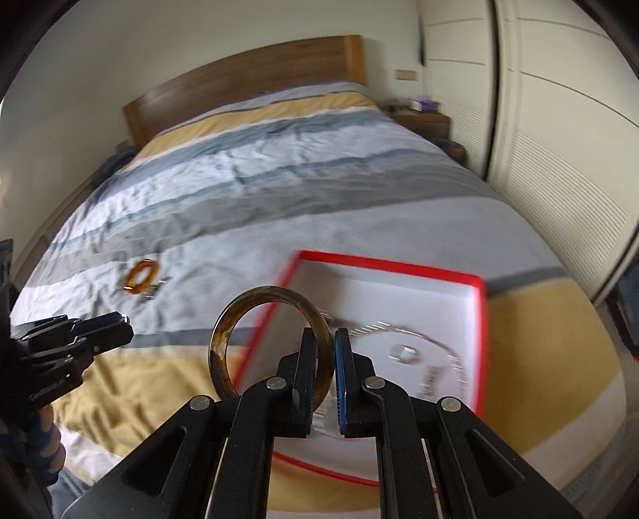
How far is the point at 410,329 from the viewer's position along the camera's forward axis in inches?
9.24

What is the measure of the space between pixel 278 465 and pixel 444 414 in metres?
0.176

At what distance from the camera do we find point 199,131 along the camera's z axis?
3.599 feet

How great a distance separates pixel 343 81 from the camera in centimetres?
122.8

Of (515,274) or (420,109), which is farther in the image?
(420,109)

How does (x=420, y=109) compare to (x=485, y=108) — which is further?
(x=420, y=109)

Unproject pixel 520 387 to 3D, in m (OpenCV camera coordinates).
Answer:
(0.193, 0.114, 0.165)

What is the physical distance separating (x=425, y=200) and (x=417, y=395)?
316 mm

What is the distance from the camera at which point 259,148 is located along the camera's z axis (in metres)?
0.727

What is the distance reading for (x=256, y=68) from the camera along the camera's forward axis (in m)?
1.197

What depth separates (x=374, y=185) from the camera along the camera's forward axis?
1.434 feet

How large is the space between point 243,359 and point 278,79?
1.771 meters

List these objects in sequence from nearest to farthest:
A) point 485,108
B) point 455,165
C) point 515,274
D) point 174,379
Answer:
1. point 174,379
2. point 515,274
3. point 455,165
4. point 485,108

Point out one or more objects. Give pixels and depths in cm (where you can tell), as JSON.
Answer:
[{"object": "red-rimmed white jewelry box", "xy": [383, 265], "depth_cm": 25.5}, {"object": "wooden headboard", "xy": [248, 76], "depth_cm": 122.7}, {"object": "nightstand", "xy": [419, 118], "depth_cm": 127.7}, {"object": "dark brown bangle", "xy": [271, 290]}, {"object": "necklace", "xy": [399, 331]}]

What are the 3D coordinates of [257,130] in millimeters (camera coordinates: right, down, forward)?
(-299, -628, 937)

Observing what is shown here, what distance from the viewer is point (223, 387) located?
123 mm

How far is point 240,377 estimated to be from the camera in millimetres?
197

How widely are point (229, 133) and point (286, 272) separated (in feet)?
3.537
